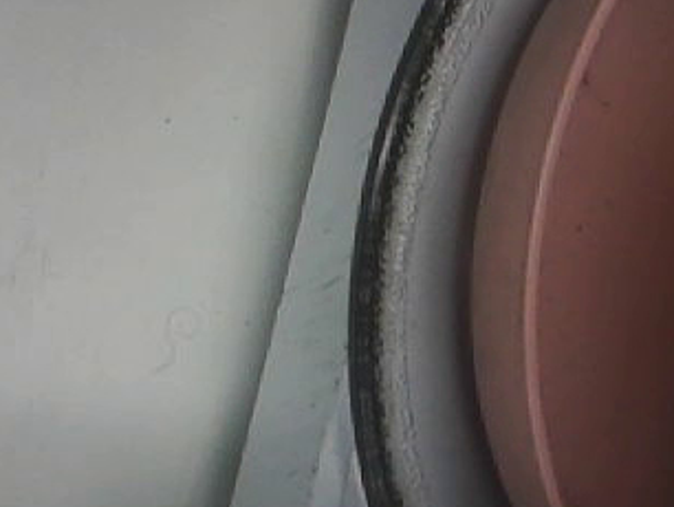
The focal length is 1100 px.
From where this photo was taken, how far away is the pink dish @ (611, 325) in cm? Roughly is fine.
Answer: Roughly 27 cm from the viewpoint.
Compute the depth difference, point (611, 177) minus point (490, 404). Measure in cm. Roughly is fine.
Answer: I'd say 4 cm.
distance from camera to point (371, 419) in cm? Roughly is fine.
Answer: I'd say 22 cm.
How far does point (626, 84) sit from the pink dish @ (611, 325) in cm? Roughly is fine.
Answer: About 6 cm apart.
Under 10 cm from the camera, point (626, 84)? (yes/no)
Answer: No
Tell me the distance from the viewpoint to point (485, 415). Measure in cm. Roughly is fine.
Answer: I'd say 23 cm.
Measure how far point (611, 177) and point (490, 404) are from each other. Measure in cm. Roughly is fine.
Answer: Best guess: 7 cm.
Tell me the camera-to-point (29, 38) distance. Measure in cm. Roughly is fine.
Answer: Approximately 23 cm.
